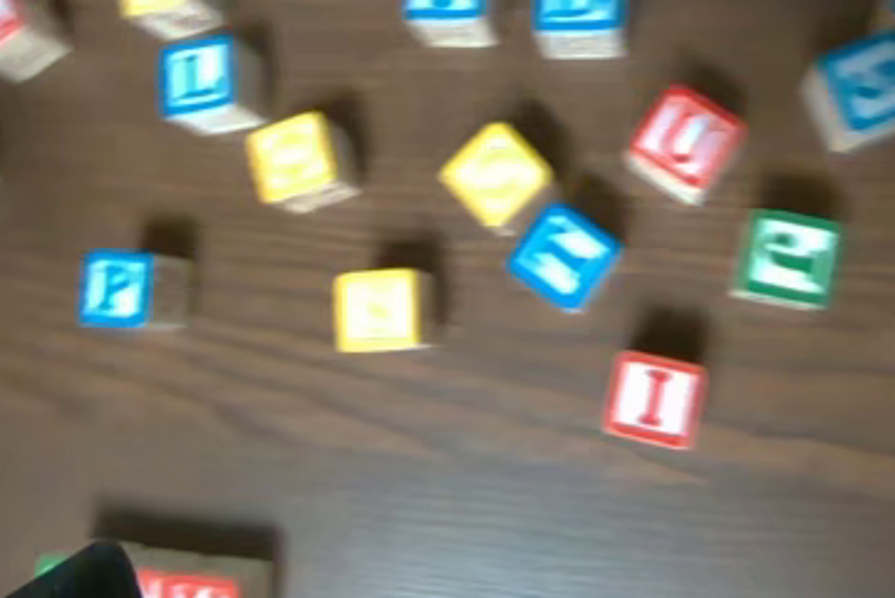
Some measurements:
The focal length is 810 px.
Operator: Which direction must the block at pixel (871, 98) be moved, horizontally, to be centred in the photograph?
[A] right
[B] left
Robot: [B] left
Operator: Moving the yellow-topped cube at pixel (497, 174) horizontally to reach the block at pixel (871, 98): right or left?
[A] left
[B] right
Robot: [B] right
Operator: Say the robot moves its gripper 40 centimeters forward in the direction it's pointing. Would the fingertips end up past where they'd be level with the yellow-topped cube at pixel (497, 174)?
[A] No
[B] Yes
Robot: [B] Yes
